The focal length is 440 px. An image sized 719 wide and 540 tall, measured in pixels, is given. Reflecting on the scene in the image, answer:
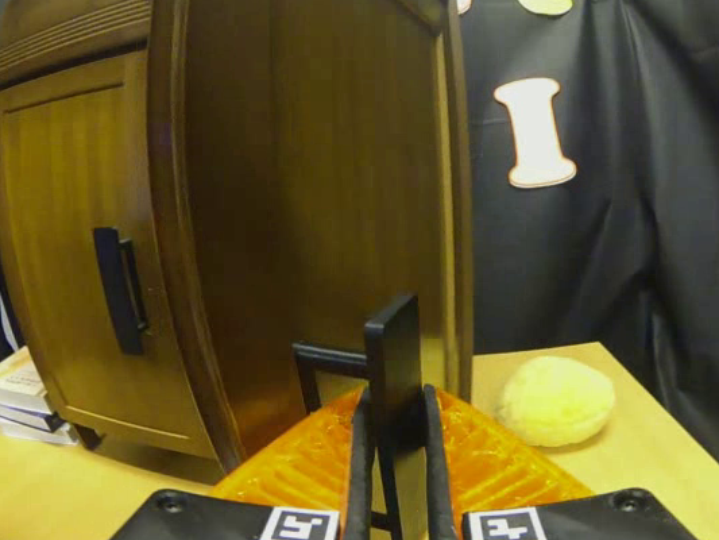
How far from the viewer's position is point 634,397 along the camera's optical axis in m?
0.616

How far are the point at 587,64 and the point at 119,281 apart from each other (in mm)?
1258

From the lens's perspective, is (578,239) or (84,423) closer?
(84,423)

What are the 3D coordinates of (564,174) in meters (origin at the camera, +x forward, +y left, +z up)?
(1.056, -0.558, 0.282)

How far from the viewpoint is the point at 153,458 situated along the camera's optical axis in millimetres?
517

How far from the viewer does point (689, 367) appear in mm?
766

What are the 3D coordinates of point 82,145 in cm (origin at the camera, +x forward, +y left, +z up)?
(36.3, 28.9, 13.1)

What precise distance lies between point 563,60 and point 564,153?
0.313 meters

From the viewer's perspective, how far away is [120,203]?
376 millimetres

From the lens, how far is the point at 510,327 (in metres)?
1.183

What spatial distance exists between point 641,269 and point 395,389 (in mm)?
1118

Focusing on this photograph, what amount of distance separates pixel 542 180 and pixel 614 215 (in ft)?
0.791

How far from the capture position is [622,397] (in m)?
0.628

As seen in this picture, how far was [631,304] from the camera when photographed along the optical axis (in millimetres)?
1019

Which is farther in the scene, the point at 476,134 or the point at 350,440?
the point at 476,134

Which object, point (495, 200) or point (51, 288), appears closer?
point (51, 288)

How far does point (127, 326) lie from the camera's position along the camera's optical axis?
15.26 inches

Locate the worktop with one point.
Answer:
(73, 504)
